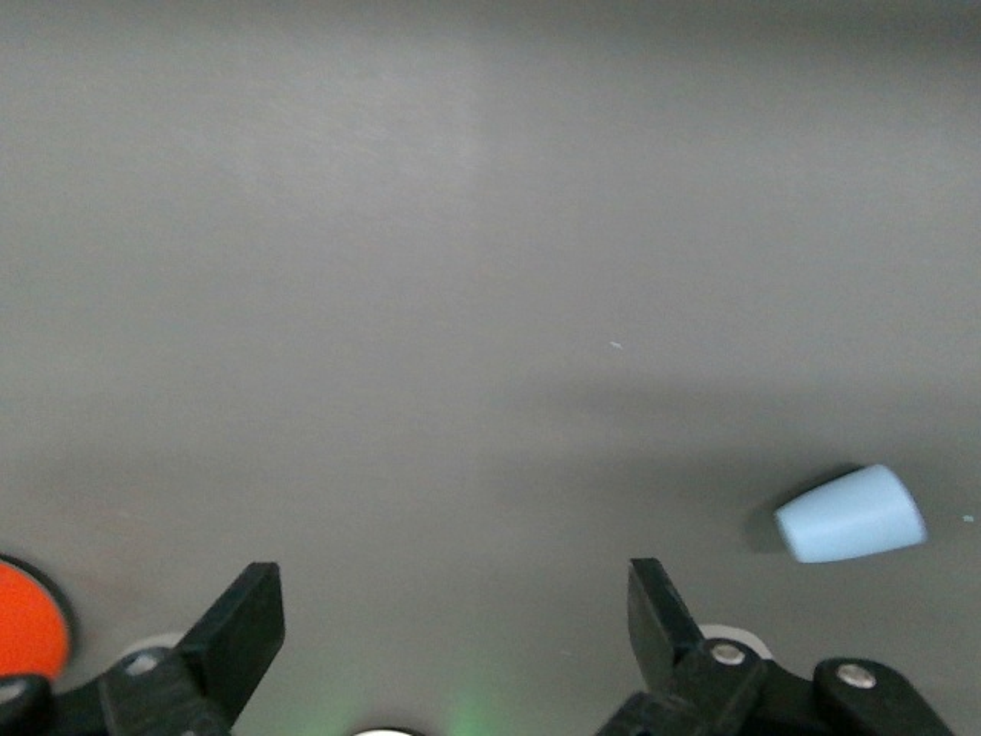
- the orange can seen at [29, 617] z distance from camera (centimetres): 64.5
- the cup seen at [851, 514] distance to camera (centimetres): 55.9
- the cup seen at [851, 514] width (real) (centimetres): 7.5
